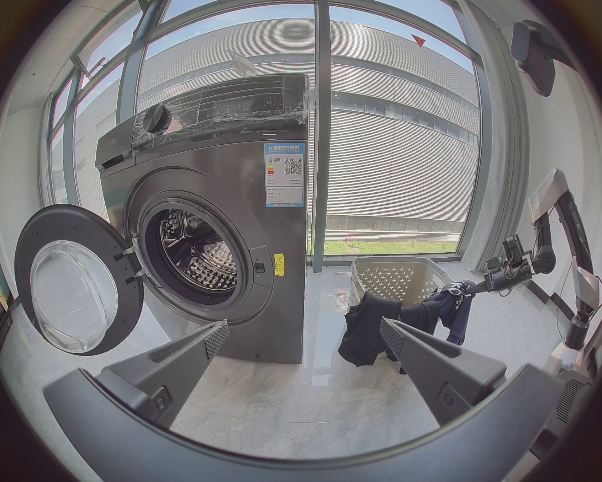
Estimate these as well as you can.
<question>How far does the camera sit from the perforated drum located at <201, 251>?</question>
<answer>678 millimeters.</answer>
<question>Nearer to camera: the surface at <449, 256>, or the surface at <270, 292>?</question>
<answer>The surface at <270, 292>.</answer>
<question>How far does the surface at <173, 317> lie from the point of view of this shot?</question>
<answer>451 millimeters.</answer>
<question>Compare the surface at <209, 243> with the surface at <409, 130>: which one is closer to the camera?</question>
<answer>The surface at <209, 243>.</answer>
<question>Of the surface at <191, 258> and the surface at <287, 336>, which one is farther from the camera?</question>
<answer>The surface at <191, 258>.</answer>
